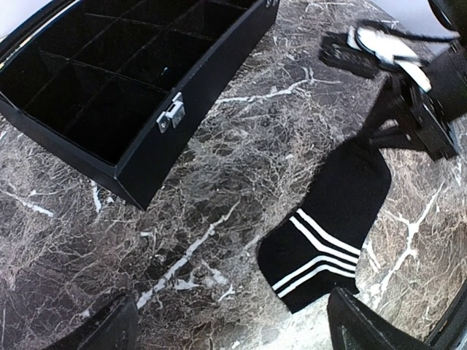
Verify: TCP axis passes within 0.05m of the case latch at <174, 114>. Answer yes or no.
no
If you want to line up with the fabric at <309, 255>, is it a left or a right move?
right
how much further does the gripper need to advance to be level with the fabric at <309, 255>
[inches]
3.8in
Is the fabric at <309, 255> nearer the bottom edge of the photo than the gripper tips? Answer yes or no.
no
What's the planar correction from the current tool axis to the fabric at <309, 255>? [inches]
right: 2.7in, down: 2.3in
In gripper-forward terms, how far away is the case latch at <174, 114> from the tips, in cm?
11.0cm
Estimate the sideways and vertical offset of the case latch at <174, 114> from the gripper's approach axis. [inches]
left: 1.6in, up: 2.3in
